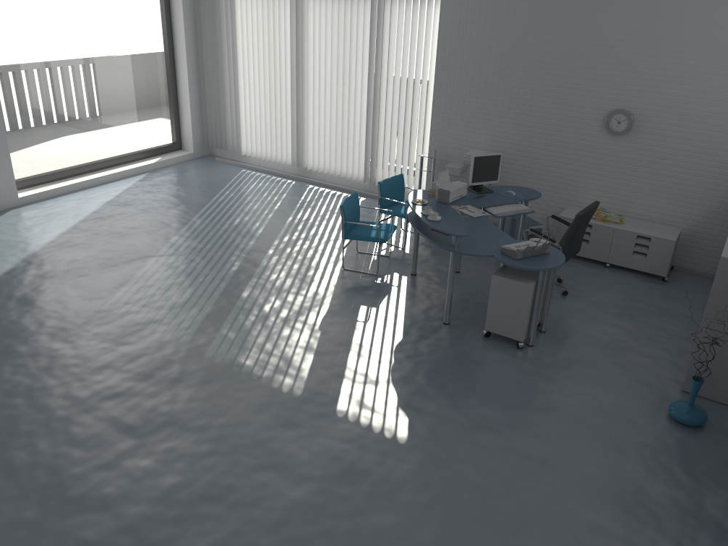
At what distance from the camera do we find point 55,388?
15.5 ft

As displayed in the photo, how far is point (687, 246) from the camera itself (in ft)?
23.0

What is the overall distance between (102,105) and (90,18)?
3.84 ft

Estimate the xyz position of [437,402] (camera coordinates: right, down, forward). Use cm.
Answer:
(54, 96, 475)

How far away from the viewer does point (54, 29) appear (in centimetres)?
834

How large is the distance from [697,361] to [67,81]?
325 inches

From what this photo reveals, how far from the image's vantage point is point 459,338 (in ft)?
18.4

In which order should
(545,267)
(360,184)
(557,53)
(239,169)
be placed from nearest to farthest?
(545,267), (557,53), (360,184), (239,169)

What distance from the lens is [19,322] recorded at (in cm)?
557

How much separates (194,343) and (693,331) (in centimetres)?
447

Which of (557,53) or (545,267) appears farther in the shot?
(557,53)

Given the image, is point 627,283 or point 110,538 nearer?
point 110,538

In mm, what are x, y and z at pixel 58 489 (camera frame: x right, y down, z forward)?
(-1821, 1291, 3822)

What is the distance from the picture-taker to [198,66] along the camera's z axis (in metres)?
10.1

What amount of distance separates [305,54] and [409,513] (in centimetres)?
697

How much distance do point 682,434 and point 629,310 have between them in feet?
6.18

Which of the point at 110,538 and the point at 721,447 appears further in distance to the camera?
the point at 721,447

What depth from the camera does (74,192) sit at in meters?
8.76

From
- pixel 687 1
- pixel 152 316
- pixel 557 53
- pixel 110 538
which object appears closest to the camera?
pixel 110 538

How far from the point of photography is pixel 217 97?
10.1 m

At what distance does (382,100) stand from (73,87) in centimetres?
423

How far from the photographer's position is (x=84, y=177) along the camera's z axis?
9.04 m

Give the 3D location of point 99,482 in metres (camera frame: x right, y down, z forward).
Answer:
(-1.60, 1.27, 3.89)
